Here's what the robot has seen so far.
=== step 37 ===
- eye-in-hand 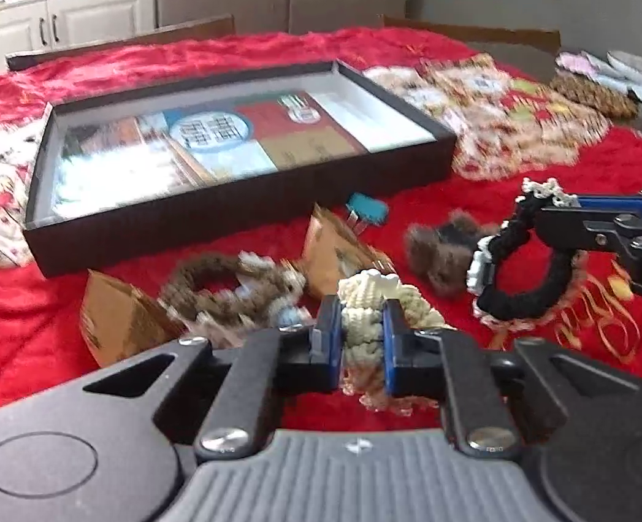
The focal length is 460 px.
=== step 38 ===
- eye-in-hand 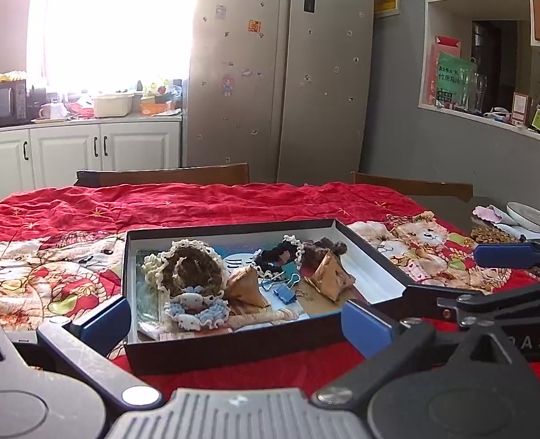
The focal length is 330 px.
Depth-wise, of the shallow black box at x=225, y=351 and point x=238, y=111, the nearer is the shallow black box at x=225, y=351.
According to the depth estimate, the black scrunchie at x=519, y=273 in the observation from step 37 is 0.27 m from the camera.
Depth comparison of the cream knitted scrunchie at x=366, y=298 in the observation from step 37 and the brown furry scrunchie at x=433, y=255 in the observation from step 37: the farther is the brown furry scrunchie.
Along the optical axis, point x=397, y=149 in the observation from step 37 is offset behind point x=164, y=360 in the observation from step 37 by 0.23 m.
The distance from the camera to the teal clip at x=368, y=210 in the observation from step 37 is 0.31 m.
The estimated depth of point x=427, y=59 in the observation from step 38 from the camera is 1.26 m.
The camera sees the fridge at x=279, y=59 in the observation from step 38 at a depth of 1.43 m.
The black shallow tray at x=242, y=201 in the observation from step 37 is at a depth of 0.29 m.
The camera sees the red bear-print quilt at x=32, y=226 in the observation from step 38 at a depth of 0.46 m.
